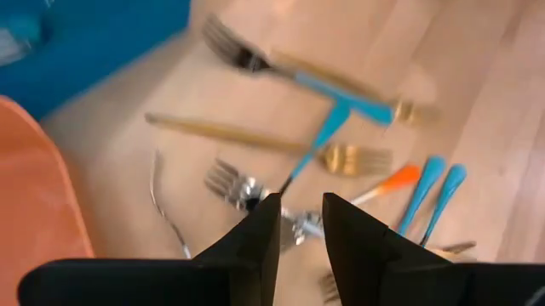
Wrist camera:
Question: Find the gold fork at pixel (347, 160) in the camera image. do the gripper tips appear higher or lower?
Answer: In the camera image, the gripper tips appear lower than the gold fork at pixel (347, 160).

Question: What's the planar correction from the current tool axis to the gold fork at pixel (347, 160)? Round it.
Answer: The in-plane displacement from the gripper axis to the gold fork at pixel (347, 160) amounts to 0.06 m right and 0.04 m down.

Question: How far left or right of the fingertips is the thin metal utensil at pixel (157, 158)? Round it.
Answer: I'd say 0.11 m left.

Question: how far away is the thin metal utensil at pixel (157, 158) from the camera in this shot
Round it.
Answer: About 0.22 m from the camera.

